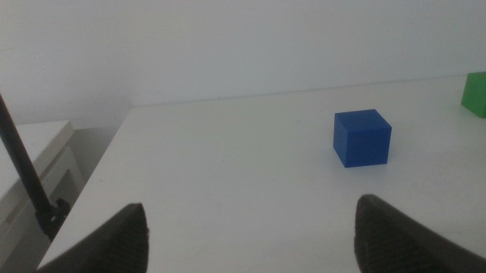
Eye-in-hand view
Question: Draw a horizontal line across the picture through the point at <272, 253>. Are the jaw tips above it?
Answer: yes

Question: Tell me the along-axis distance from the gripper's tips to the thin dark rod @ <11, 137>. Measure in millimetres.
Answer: 279

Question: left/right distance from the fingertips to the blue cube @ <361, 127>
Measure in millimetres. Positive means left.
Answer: -128

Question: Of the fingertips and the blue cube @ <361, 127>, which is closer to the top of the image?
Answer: the blue cube @ <361, 127>

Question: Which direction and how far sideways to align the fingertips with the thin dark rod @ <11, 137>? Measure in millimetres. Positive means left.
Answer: 275

